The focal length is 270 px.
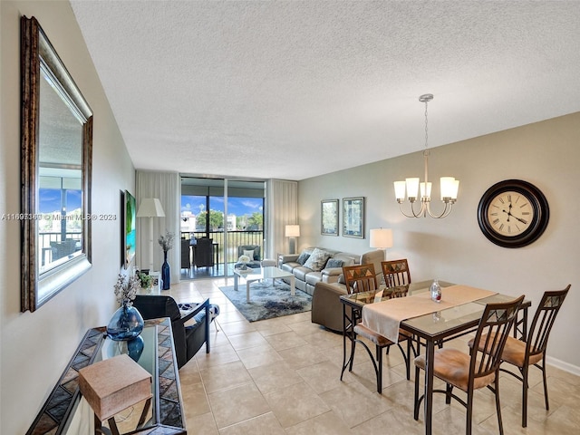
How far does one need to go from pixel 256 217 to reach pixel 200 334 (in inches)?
183

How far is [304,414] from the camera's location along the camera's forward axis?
7.06 feet

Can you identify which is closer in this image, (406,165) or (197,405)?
(197,405)

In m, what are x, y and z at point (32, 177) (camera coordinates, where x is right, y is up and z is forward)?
(-0.80, 0.13, 0.85)

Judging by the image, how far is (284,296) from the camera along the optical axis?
5199mm

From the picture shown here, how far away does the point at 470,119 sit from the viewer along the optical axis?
280 centimetres

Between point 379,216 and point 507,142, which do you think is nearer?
point 507,142

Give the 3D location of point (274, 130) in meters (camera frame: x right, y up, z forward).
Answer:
(-0.18, 1.00, 3.15)

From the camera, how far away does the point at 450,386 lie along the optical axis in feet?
7.46

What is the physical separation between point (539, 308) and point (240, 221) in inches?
243

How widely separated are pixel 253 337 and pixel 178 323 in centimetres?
132

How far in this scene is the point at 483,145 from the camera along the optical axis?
335 cm

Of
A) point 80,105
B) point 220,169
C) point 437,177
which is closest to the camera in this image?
point 80,105

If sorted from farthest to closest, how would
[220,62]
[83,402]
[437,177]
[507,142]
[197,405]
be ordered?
[437,177] > [507,142] > [197,405] > [220,62] > [83,402]

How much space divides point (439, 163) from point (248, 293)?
3648 mm

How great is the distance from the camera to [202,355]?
10.1 feet

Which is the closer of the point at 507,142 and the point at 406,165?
the point at 507,142

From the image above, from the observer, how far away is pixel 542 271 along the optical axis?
112 inches

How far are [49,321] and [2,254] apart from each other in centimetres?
46

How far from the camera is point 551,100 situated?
7.73 feet

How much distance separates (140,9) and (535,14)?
1943 mm

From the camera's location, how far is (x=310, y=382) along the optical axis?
8.43ft

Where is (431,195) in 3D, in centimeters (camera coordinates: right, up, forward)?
(203, 32, 394)
